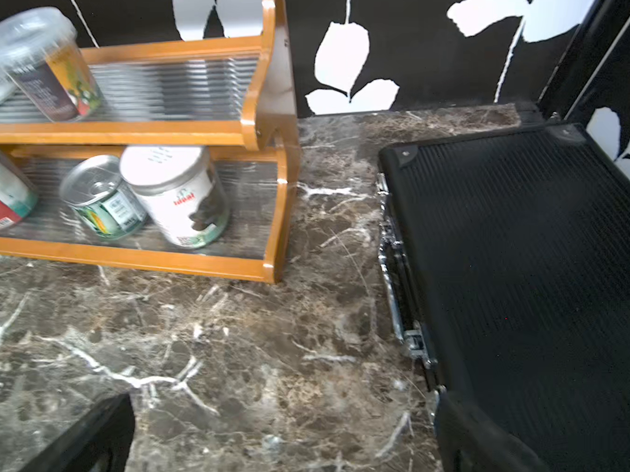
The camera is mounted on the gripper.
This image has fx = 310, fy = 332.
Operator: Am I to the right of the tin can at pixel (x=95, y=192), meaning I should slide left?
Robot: Yes
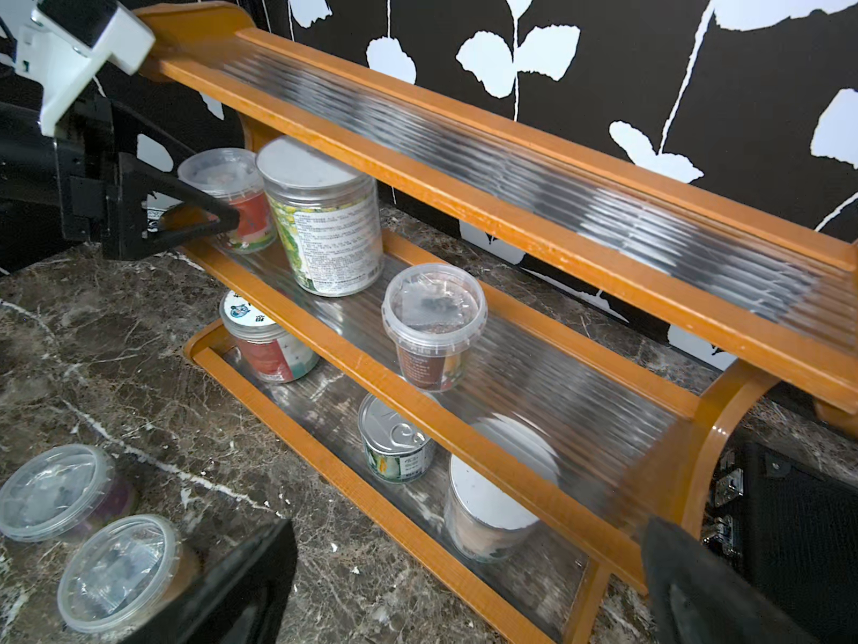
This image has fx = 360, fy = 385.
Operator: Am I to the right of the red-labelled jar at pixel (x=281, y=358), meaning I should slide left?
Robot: Yes
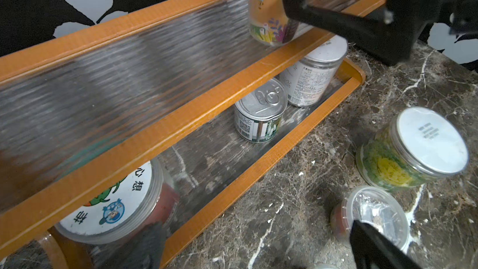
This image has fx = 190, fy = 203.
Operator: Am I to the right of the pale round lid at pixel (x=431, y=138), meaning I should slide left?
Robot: No
